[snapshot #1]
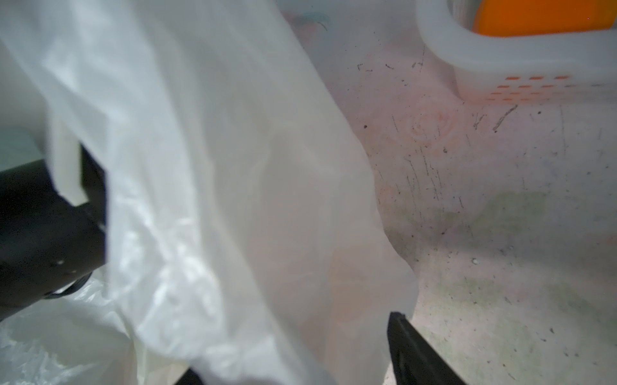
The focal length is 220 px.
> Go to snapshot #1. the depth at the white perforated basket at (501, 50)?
9.2 centimeters.
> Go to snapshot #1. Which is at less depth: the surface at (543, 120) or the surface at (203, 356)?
The surface at (203, 356).
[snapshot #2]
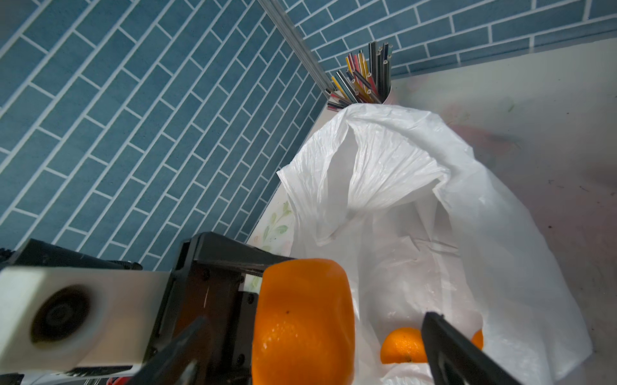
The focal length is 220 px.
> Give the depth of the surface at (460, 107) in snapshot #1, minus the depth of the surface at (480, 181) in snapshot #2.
3.3 centimeters.
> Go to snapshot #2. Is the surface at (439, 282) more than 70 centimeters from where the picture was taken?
No.
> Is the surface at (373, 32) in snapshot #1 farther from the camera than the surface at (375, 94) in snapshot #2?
No.
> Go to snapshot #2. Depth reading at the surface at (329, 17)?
58.6 centimeters.
